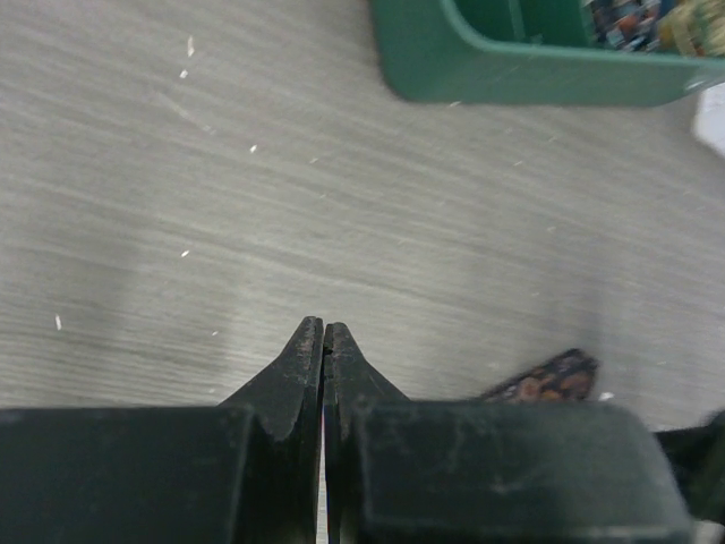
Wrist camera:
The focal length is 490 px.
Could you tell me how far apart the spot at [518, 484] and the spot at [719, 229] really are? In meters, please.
about 0.527 m
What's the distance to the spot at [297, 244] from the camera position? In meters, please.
about 0.283 m
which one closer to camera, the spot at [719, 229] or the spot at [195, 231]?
the spot at [195, 231]
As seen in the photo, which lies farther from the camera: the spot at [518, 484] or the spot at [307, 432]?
the spot at [307, 432]
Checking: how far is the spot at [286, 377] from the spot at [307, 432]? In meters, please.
about 0.024 m
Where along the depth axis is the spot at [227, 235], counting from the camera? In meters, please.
about 0.266 m
